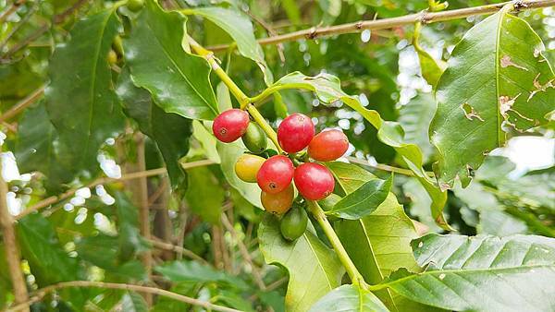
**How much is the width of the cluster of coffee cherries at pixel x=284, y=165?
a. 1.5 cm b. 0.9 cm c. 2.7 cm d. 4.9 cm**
d

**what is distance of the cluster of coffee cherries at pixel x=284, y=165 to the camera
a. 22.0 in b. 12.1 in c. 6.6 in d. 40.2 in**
b

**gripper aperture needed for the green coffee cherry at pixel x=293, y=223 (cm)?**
0.9 cm.

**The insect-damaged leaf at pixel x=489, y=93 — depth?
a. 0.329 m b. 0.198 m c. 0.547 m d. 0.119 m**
a

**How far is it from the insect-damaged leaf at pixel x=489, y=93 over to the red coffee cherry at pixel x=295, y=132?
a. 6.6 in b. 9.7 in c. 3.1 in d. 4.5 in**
c

